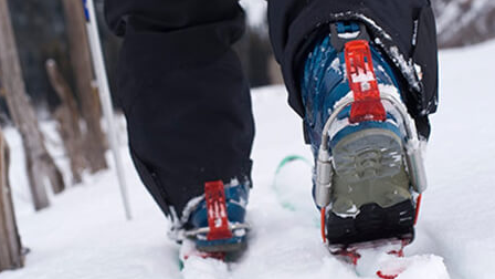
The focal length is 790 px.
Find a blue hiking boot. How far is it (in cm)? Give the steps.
Location: (359, 140)
Opposite edges: (339, 22), (377, 239)
Size in pixels = √((377 - 339)² + (239 - 22)²) = 220 px
Real size ≈ 25.1 cm
Distance from the camera = focal length · real size / size in pixels = 790 · 25.1 / 220 = 90.1 cm
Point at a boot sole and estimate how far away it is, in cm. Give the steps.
Location: (369, 189)
Opposite edges: (368, 240), (372, 128)
Size in pixels = √((372 - 368)² + (240 - 128)²) = 112 px
Real size ≈ 13.1 cm
Distance from the camera = focal length · real size / size in pixels = 790 · 13.1 / 112 = 92.4 cm
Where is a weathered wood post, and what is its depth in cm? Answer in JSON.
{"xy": [18, 95], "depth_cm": 334.1}
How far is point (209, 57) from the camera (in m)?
1.226
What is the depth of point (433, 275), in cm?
90.1
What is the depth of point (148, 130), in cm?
118.9
